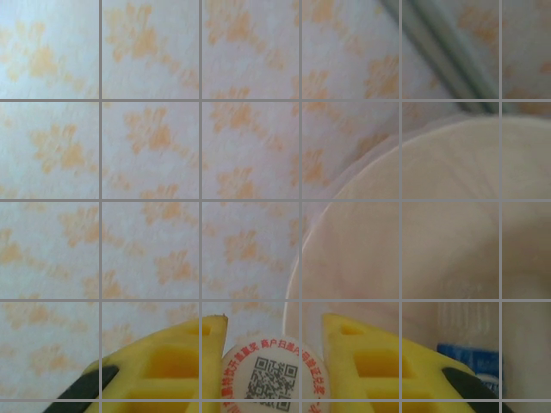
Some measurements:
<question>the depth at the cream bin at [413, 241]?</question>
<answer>37.3 cm</answer>
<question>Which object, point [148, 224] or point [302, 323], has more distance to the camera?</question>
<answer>point [148, 224]</answer>
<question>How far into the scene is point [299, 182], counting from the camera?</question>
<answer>44.7 cm</answer>
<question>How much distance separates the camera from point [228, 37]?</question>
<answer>34.5 cm</answer>
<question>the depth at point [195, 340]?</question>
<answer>7.4 cm</answer>
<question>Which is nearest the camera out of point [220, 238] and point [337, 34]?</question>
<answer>point [337, 34]</answer>
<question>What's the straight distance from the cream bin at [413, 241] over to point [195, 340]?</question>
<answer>34.3 cm</answer>
